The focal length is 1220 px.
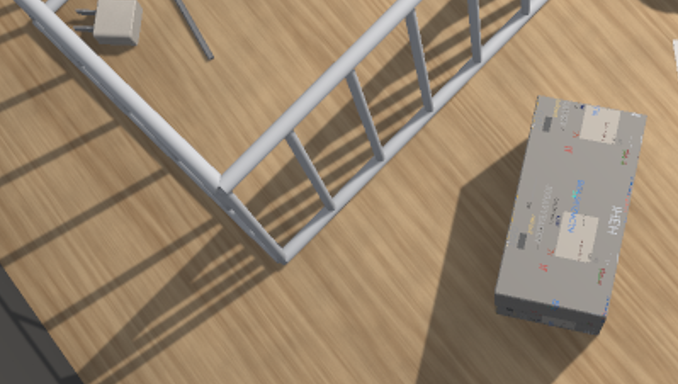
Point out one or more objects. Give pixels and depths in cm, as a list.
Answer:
- box [570,214]: 72.6 cm
- charger [114,21]: 86.3 cm

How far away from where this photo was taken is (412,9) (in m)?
0.654

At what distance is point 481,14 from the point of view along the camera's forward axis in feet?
2.776

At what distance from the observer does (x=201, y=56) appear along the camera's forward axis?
86.7 cm

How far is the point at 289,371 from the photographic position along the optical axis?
2.622 feet
